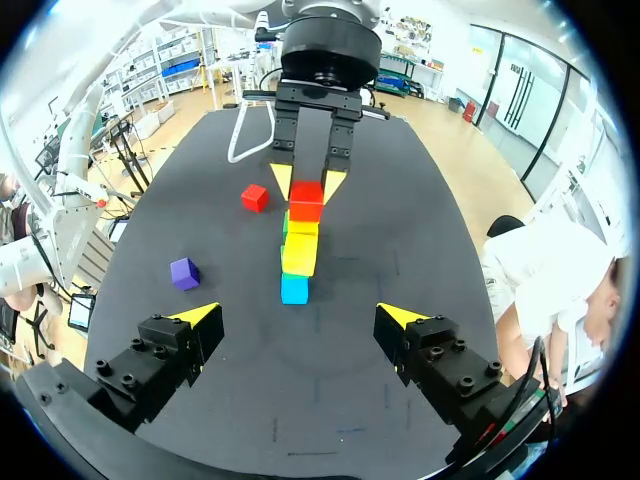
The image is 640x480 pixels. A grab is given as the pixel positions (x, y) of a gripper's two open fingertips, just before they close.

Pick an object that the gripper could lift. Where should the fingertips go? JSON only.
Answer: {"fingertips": [[238, 195], [277, 206]]}

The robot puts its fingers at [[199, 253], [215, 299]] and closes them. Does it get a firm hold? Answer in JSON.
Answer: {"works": false, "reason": "slips"}

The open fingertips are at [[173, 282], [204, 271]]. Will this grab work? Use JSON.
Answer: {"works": true}

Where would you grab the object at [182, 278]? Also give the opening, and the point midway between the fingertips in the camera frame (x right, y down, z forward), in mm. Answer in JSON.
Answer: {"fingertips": [[176, 290], [201, 265]], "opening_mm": 51, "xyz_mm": [-163, 62, 255]}

